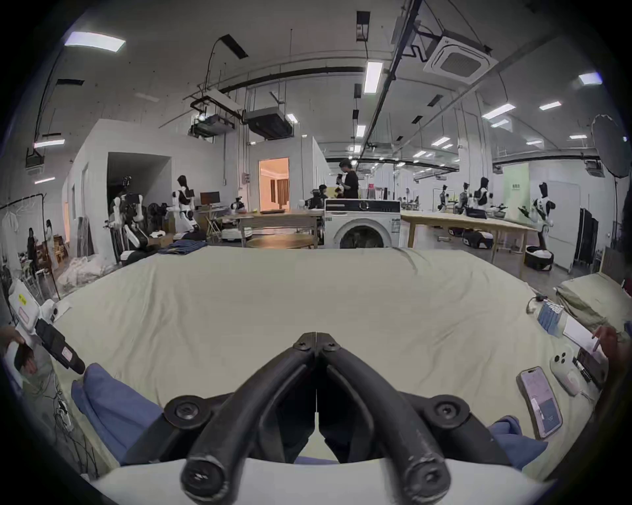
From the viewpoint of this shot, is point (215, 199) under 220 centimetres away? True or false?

False.

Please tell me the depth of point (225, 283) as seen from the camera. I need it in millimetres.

586 millimetres.

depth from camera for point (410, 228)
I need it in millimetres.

1368 millimetres.

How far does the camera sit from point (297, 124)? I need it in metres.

7.434 metres.

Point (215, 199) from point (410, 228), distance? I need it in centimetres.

553.1 centimetres.

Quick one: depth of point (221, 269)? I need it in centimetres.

71.2 centimetres.

